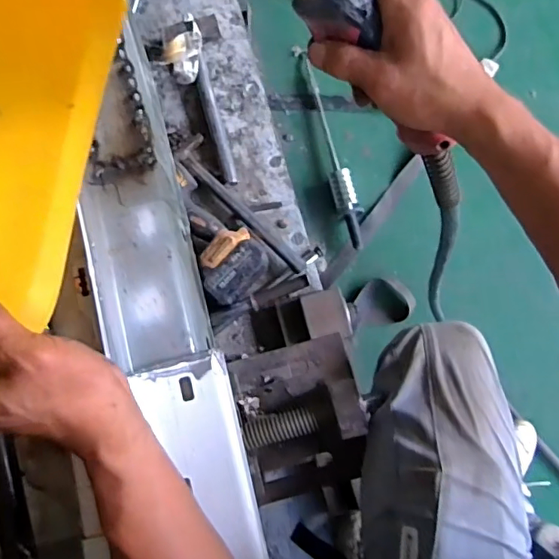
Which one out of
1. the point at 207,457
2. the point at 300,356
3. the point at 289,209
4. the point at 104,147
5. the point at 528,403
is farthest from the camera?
the point at 528,403

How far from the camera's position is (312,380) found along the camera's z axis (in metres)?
0.636

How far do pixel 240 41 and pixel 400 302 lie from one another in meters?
0.762

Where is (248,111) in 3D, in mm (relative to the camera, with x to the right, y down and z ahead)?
(-57, -308, 967)

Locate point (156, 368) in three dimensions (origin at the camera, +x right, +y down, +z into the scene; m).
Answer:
(-0.102, 0.073, 0.434)

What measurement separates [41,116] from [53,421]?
0.613 ft

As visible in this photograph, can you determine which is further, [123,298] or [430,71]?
[123,298]

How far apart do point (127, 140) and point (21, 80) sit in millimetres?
163

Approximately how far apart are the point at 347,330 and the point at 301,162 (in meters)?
0.790

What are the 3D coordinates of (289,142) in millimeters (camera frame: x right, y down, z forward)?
(28, -396, 1525)

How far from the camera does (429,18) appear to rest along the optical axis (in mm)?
336

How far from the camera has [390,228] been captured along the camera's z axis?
1380 millimetres

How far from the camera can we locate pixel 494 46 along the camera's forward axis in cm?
155.2

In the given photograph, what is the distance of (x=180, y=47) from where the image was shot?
25.79 inches

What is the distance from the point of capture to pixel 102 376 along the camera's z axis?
0.317m

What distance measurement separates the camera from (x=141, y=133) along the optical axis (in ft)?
1.559

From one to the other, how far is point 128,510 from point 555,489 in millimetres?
1360

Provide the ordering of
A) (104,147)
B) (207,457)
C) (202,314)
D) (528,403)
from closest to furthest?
(207,457) → (104,147) → (202,314) → (528,403)

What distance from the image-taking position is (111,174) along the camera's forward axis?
468 millimetres

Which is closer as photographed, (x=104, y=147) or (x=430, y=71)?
(x=430, y=71)

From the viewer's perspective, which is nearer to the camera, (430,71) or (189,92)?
(430,71)

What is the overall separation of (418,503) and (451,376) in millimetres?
134

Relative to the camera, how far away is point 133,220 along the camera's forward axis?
0.464 metres
